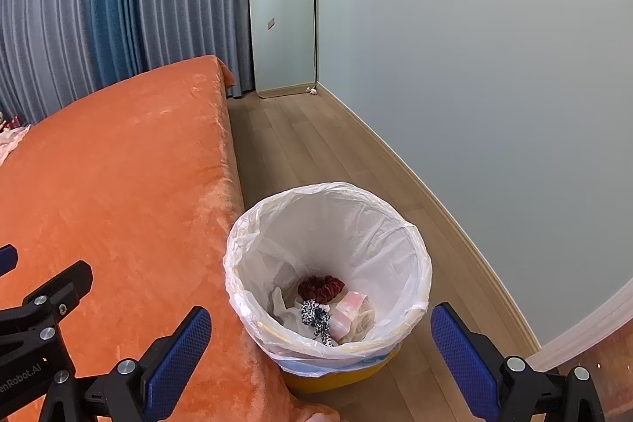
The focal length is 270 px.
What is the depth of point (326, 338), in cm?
43.1
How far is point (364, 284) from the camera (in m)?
0.493
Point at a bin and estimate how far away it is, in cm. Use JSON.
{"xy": [329, 194], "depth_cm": 40.9}
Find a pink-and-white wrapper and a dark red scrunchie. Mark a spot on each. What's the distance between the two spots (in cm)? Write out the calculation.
Pink-and-white wrapper: at (351, 306), depth ≈ 48.8 cm
Dark red scrunchie: at (322, 286), depth ≈ 51.5 cm
Gap across the image ≈ 6.3 cm
Depth gap = 51.5 - 48.8 = 2.7 cm
Total distance = √(gap across the image² + depth gap²) = √(6.3² + 2.7²) = 6.9 cm
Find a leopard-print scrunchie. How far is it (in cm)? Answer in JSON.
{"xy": [316, 317], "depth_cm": 43.8}
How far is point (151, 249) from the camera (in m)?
0.354
